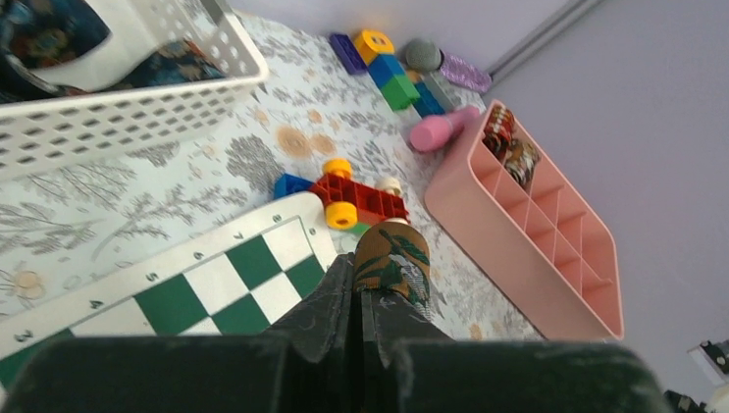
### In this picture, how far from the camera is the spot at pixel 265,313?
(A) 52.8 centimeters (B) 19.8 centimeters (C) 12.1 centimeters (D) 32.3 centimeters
(D) 32.3 centimeters

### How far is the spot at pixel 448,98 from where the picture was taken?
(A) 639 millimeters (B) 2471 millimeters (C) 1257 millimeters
(A) 639 millimeters

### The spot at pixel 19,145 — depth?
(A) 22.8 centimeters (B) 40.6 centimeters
(A) 22.8 centimeters

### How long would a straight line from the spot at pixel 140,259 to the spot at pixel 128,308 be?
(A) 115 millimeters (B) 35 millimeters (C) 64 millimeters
(B) 35 millimeters

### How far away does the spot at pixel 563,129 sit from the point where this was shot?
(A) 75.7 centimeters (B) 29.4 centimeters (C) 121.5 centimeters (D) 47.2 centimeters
(A) 75.7 centimeters

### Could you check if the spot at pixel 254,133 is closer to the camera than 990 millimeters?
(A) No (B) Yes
(B) Yes

